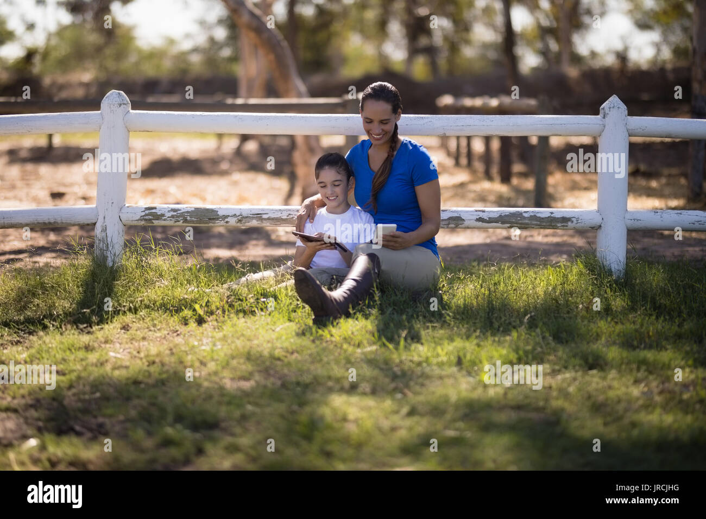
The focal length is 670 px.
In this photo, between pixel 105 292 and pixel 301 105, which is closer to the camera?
pixel 105 292

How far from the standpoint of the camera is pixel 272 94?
80.9 feet

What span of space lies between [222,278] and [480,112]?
28.3ft

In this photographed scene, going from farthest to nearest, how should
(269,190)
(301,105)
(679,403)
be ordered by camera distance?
(269,190) > (301,105) > (679,403)

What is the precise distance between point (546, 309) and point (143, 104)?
6.11m

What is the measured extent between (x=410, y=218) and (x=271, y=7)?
42.0ft

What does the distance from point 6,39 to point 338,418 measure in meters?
46.7

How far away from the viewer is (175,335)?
152 inches

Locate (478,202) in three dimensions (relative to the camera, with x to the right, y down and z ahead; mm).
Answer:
(1789, -819, 9602)

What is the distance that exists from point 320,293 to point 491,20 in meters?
39.9

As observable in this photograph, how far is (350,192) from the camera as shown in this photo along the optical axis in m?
4.57

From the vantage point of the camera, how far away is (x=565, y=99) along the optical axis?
21.4 m

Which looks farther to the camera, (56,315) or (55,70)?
(55,70)

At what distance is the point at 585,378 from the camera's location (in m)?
3.21

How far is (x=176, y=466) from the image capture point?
255cm

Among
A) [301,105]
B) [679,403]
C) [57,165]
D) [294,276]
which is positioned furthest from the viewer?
[57,165]

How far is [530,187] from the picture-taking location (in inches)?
446

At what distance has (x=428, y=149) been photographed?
20.3 m

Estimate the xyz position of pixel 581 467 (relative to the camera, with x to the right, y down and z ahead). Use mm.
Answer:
(855, 776, 2510)

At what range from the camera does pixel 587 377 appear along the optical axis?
127 inches

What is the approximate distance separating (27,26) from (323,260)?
13261mm

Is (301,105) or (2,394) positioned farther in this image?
(301,105)

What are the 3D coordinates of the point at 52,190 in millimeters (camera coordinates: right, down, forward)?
(-4279, -980, 9578)
